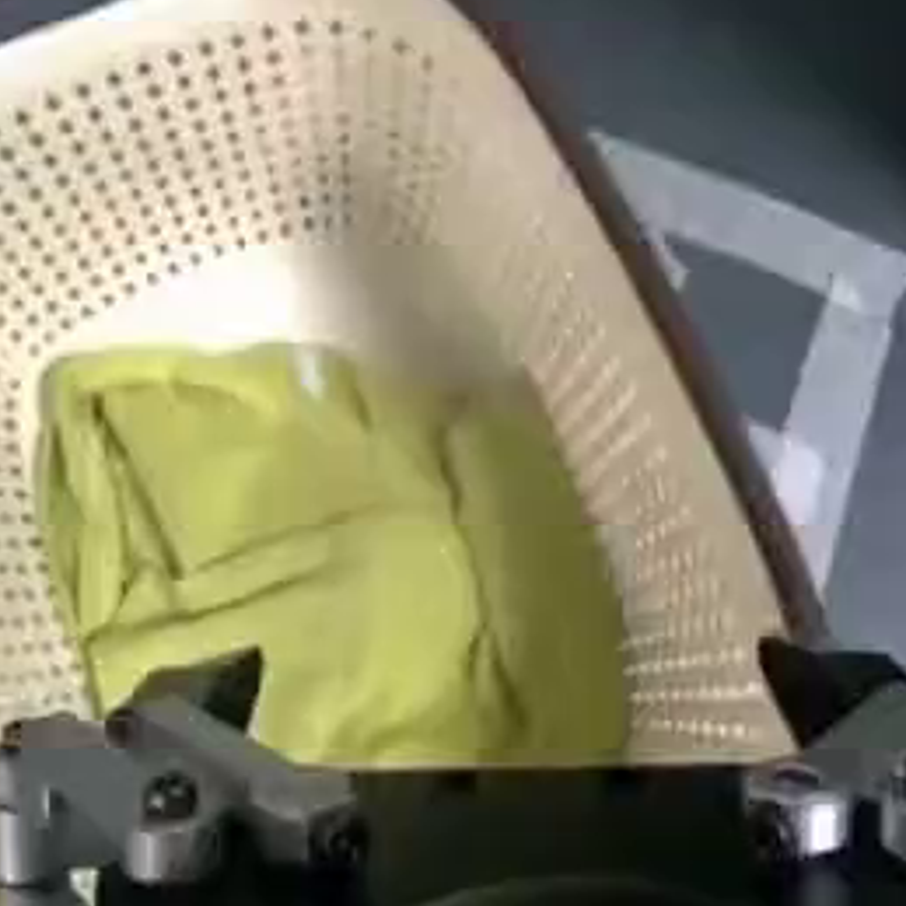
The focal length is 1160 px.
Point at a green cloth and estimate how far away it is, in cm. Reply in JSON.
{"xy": [309, 512], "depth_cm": 57.0}
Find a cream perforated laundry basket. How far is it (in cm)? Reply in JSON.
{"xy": [253, 159], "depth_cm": 55.8}
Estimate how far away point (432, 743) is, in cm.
52.2
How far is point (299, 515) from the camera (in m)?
0.570
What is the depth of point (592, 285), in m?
0.435
